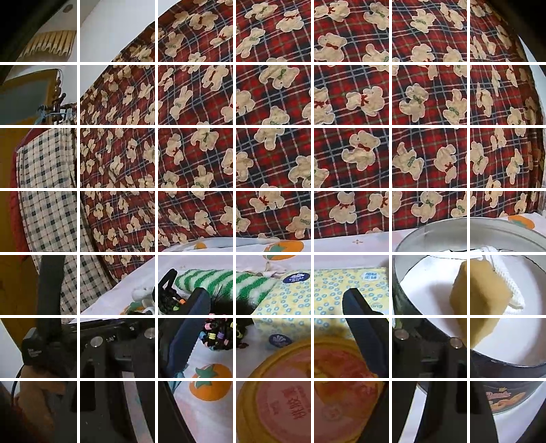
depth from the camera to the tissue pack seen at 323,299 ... 18.2 cm
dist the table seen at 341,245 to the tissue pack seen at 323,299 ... 23.7 cm
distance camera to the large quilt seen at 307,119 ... 33.9 cm
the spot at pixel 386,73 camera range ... 25.4 cm
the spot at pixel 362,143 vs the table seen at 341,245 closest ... the spot at pixel 362,143
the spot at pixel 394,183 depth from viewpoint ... 35.4 cm
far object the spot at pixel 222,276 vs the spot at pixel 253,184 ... the spot at pixel 253,184
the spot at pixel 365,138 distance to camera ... 32.2 cm
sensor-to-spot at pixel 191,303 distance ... 9.7 cm
